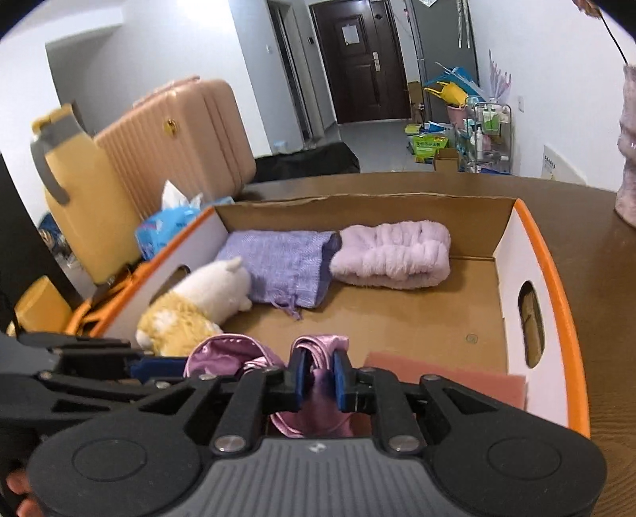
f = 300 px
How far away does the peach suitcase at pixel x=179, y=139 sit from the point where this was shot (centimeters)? 37.6 centimeters
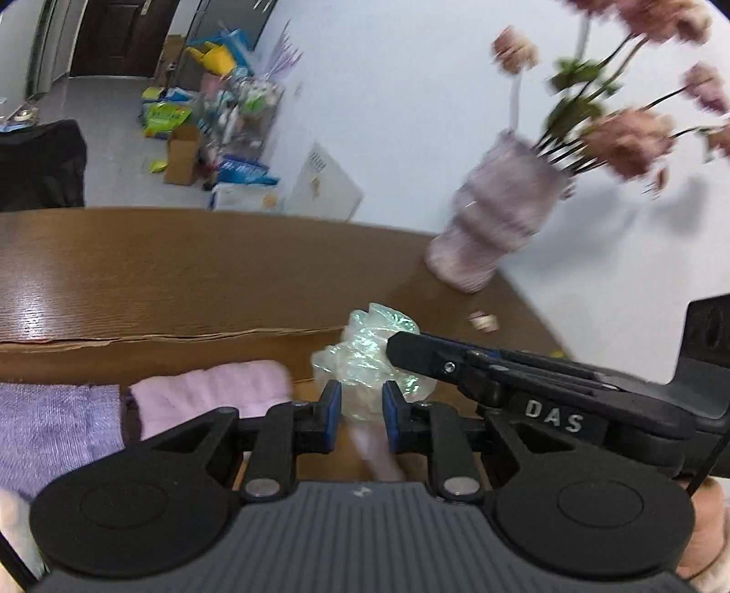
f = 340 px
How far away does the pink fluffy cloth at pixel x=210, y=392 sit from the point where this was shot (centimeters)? 18.3 centimeters
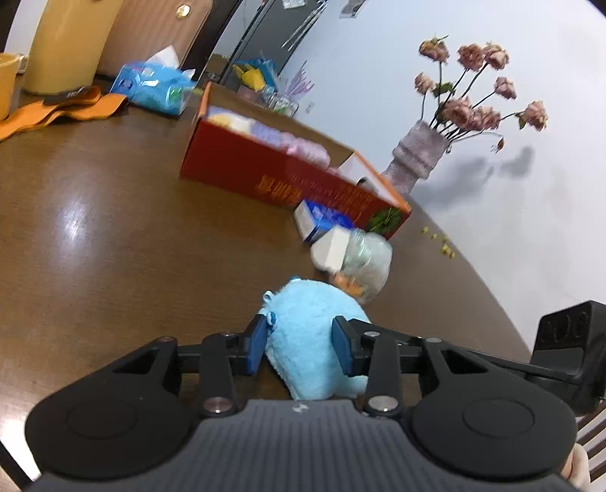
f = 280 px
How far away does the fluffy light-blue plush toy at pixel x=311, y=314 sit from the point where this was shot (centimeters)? 15.1 centimeters
